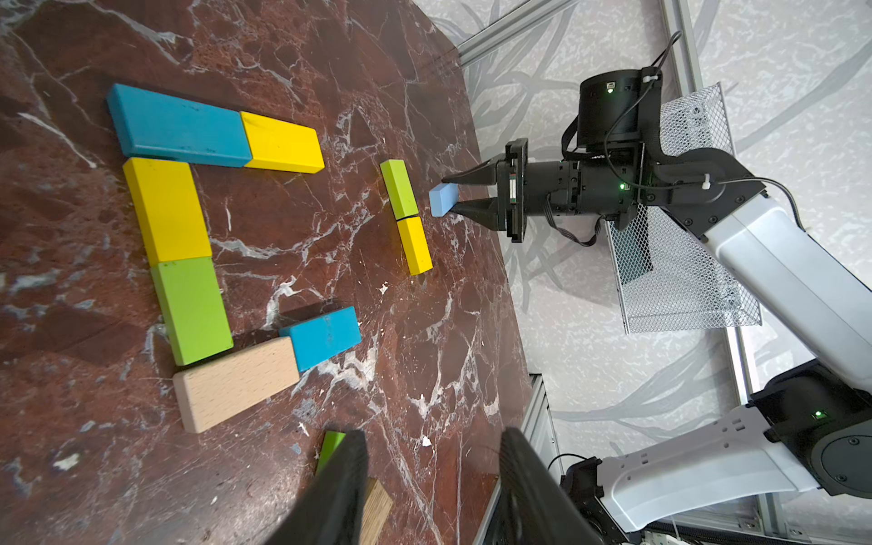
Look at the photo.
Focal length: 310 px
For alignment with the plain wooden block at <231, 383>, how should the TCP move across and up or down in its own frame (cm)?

Left 11.1cm, down 3.9cm

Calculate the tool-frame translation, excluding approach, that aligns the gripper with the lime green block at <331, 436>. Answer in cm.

Left 7.5cm, down 11.4cm

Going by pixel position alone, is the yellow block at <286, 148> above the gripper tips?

Yes

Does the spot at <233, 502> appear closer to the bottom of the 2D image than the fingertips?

Yes

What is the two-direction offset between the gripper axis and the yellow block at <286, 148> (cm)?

Left 10.8cm, up 6.2cm

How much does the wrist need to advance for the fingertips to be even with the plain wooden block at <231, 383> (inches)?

Around 2.4in

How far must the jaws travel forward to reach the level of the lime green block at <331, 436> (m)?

Around 0.086m

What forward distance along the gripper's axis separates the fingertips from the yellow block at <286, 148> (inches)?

Around 6.9in

